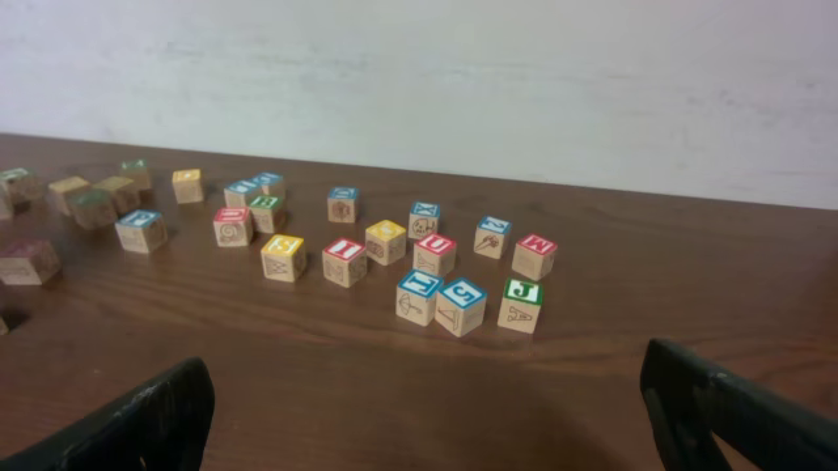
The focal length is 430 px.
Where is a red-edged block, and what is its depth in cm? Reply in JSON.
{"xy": [435, 250], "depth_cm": 39.1}
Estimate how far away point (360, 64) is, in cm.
56.2
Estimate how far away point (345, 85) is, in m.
0.579
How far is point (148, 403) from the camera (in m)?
0.074
